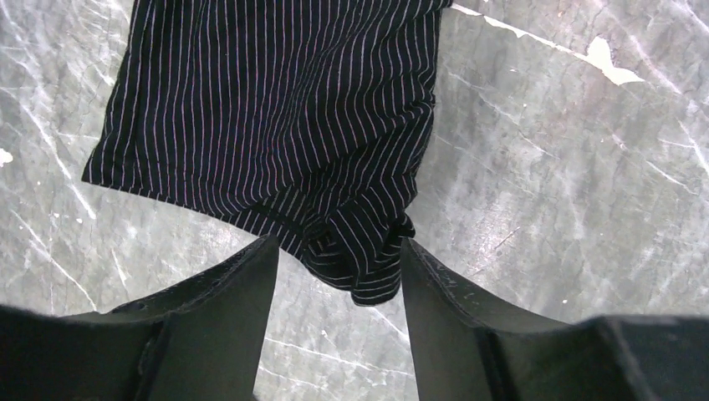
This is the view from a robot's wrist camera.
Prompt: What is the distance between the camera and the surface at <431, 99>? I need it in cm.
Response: Approx. 19.0 cm.

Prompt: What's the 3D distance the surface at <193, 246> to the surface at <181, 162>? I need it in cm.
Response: Approx. 5.4 cm.

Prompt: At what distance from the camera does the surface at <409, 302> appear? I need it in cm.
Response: Approx. 12.3 cm.

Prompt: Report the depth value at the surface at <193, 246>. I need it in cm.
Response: Approx. 22.4 cm.

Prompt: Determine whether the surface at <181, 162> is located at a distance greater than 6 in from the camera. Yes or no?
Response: Yes.

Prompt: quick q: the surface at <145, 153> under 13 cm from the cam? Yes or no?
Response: No.

